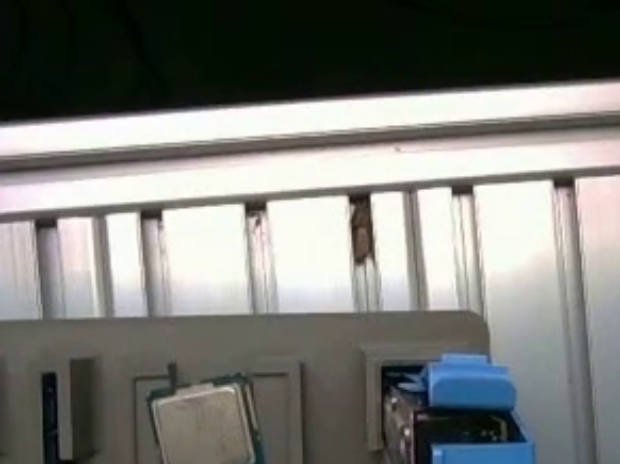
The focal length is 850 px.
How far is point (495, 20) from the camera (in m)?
1.072
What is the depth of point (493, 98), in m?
0.326
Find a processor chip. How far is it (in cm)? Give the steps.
Position in the image: (201, 422)
Edges: (159, 442), (255, 423)
Size in pixels = √((255 - 159)² + (442 - 423)²) = 98 px
Real size ≈ 3.5 cm
Distance = focal length × real size / size in pixels = 850 × 3.5 / 98 = 30.4 cm
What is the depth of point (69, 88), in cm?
106.7
